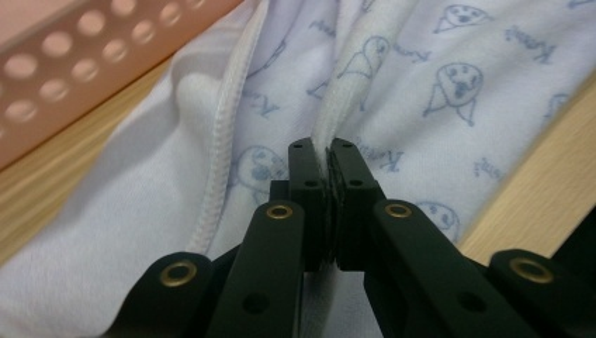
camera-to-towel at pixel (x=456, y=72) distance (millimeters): 131
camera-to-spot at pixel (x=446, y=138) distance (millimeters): 122
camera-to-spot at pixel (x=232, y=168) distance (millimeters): 118
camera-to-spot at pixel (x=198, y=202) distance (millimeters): 113
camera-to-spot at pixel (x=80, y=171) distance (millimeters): 139
